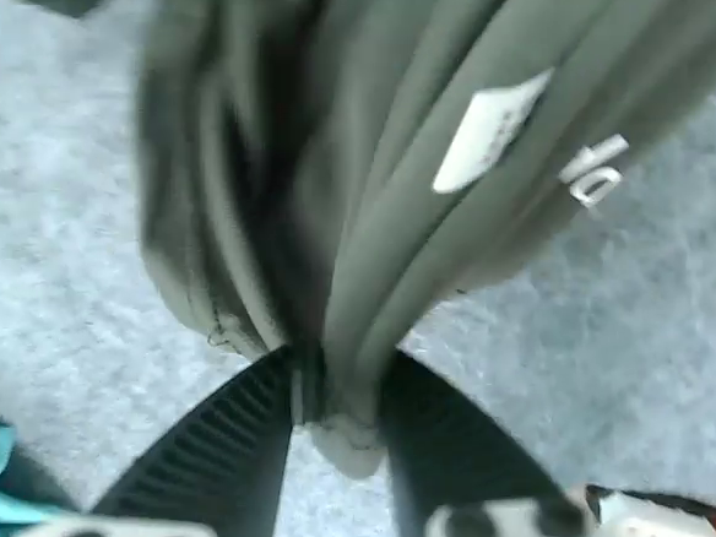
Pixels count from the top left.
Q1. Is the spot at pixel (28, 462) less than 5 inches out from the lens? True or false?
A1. false

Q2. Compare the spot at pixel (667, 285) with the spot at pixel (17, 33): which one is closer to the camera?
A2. the spot at pixel (17, 33)

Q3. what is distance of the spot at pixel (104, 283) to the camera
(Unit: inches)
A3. 8.3 inches

